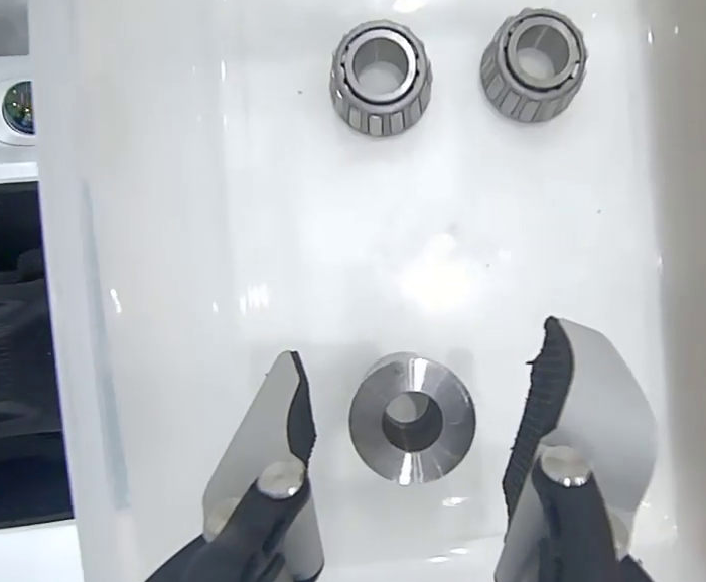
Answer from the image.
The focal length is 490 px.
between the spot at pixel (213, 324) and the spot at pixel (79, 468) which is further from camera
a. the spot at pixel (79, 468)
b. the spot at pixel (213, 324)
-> b
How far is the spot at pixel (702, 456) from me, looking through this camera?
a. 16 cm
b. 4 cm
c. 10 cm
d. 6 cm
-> a
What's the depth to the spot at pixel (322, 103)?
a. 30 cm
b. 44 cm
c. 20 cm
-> c
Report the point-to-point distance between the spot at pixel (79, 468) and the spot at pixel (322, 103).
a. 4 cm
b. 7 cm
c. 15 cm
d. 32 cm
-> c
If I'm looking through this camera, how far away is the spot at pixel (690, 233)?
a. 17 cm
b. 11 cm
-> a
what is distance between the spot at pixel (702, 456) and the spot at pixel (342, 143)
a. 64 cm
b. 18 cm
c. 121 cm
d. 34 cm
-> b
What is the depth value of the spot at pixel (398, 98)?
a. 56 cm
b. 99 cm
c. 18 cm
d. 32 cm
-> c
